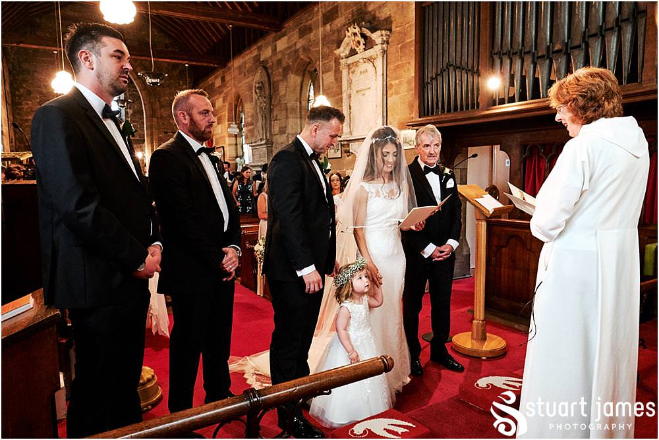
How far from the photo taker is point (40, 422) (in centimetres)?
135

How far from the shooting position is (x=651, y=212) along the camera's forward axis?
4.03 m

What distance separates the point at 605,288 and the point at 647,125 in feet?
8.69

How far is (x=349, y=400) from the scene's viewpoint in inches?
94.7

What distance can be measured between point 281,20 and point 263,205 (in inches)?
242

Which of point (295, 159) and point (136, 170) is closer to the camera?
point (136, 170)

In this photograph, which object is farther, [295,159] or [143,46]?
[143,46]

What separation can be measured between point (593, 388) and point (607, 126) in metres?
1.09

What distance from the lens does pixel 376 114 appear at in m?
6.72

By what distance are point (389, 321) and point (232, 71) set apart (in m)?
11.6

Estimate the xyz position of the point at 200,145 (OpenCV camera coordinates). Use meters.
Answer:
(-0.71, -0.41, 2.38)

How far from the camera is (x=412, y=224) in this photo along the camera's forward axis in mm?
2902

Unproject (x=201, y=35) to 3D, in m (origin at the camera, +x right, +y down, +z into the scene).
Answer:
(-4.17, -6.03, 14.03)

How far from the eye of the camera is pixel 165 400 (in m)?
2.74

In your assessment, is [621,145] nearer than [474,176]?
Yes

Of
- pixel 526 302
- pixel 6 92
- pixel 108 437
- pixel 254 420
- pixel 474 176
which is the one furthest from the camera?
pixel 6 92

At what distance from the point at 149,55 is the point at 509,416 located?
1368 cm

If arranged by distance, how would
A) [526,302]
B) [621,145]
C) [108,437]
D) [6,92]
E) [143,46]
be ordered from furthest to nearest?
[143,46] → [6,92] → [526,302] → [621,145] → [108,437]

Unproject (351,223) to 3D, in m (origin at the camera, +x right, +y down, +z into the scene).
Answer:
(0.15, 0.02, 2.84)

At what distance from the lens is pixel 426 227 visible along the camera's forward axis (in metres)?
3.18

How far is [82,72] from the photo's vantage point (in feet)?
5.48

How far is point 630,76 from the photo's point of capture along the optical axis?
353 cm

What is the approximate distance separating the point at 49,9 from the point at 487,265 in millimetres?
15163
